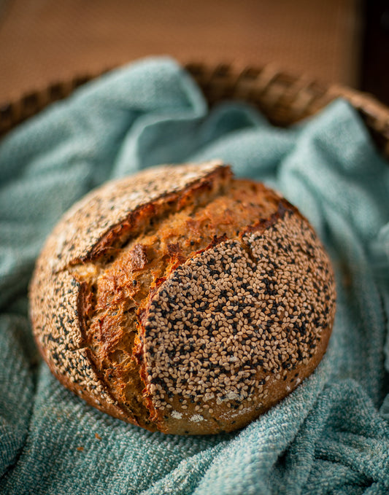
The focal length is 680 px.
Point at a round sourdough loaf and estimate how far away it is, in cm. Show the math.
Position in the image: (183, 299)
Endpoints: (32, 301), (334, 297)
Span in pixels = sqrt((334 - 32)**2 + (301 - 297)**2) = 302 px
True span ~ 16.5 cm
Distance from the camera = focal length * true span / span in pixels = 680 * 16.5 / 302 = 37.2 cm
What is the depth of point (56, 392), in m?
0.411
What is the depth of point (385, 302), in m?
0.460
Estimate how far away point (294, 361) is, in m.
0.372
